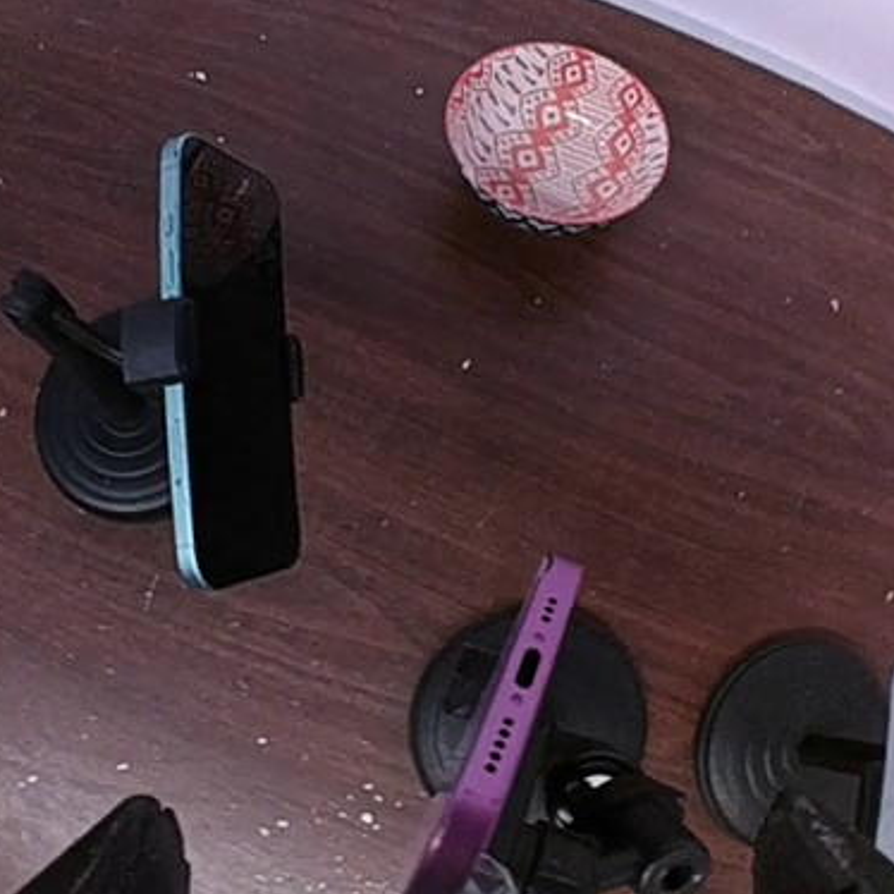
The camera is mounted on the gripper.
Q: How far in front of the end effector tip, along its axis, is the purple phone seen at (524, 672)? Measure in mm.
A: The gripper's remaining advance to be level with the purple phone seen at (524, 672) is 38mm.
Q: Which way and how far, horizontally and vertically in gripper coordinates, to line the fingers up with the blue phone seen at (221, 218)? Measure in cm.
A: In the gripper frame, pointing the fingers straight at the blue phone seen at (221, 218) calls for a shift of 8.0cm left and 4.2cm up.
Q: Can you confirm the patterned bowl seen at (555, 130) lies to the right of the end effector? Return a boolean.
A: True
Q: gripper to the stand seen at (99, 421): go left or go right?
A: With respect to the fingers, the stand seen at (99, 421) is located on the left.
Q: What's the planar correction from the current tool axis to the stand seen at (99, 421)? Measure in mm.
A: The alignment correction needed for the stand seen at (99, 421) in the gripper's frame is 178mm left and 69mm down.
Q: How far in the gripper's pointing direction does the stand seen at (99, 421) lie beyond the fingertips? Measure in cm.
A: The forward offset of the stand seen at (99, 421) from the gripper's fingertips along the gripper's axis is 27.8cm.
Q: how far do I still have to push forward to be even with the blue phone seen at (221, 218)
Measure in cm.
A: Along the gripper's pointing direction, the blue phone seen at (221, 218) lies ahead of the fingertips by 19.9cm.
